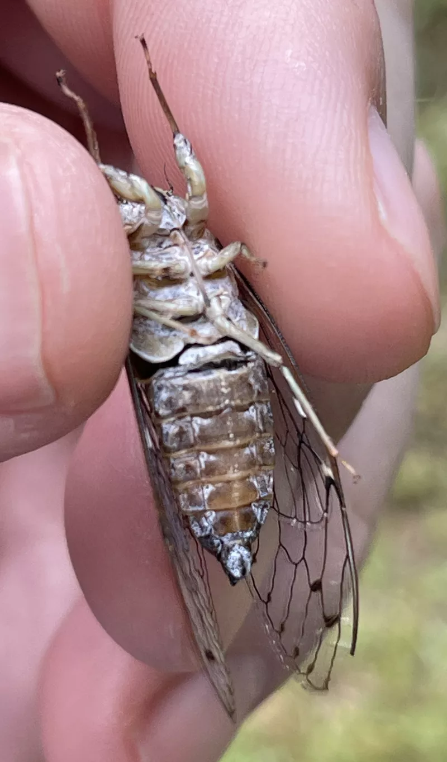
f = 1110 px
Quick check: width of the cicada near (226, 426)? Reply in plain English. A grasp on the cicada near (226, 426) requires a jaw opening of about 1.0 cm.
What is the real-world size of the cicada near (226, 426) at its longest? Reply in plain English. The span of the cicada near (226, 426) along its longest direction is 4.0 cm.
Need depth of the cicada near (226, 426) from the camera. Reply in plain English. Looking through the camera, the cicada near (226, 426) is about 6.5 cm away.
